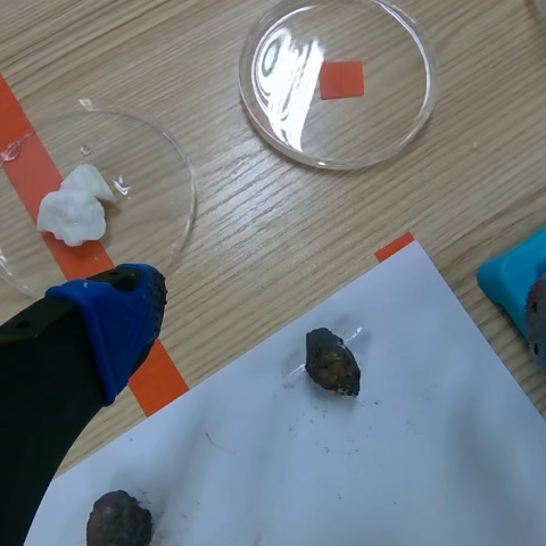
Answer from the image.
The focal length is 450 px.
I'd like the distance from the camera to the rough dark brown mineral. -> The rough dark brown mineral lies at roughly 17.4 centimeters from the camera.
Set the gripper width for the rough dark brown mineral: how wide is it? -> The real-world width of the rough dark brown mineral is close to 2.0 centimeters.
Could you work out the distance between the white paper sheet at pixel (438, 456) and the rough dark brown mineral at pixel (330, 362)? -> The rough dark brown mineral lies at a distance from the white paper sheet of about 6.0 centimeters.
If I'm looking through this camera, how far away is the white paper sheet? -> The white paper sheet sits 18.0 centimeters from the camera.
